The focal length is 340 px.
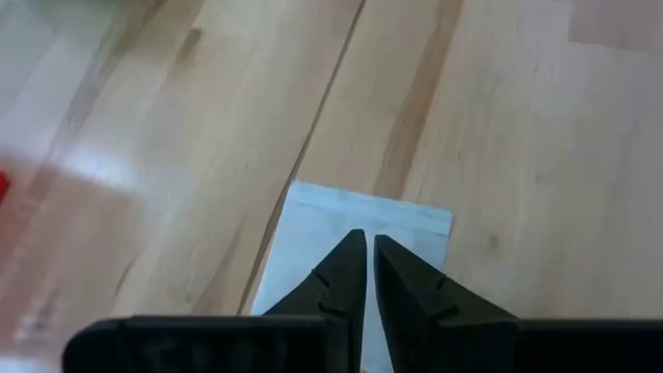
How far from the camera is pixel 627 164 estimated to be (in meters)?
0.121

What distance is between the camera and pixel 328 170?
0.467ft

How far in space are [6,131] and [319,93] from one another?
0.179 meters

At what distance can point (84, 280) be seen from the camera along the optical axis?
14.8cm

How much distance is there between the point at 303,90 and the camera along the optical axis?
0.157m

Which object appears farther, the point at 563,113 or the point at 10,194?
the point at 10,194

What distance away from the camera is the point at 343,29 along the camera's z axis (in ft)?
0.535

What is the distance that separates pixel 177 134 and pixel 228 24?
6.6 centimetres

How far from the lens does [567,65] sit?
13.7 centimetres

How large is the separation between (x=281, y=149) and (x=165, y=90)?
0.076 m

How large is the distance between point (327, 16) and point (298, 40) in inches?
0.77

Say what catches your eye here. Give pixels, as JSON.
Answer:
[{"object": "white paper packet", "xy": [323, 230]}]

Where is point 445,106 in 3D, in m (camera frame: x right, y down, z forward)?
(0.047, -0.035, 0.141)

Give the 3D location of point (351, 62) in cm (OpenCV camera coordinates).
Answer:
(0.8, -5.9, 15.7)

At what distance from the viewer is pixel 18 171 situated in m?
0.175

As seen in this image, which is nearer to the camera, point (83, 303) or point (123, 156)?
point (83, 303)

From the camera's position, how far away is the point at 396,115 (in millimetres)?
144

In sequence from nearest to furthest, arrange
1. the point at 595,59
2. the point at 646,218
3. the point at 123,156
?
the point at 646,218, the point at 595,59, the point at 123,156
